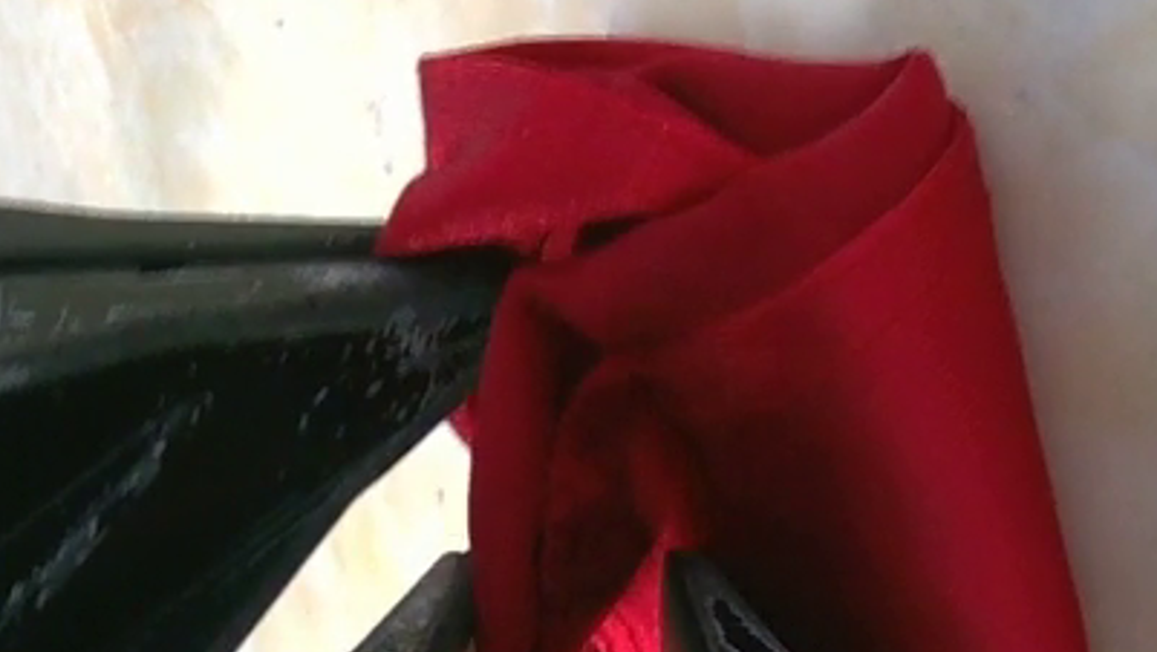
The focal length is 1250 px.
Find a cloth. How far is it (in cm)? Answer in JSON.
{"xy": [754, 393], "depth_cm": 10.9}
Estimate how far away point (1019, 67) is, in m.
0.106
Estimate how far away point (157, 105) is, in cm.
29.8
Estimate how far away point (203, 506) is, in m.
0.125
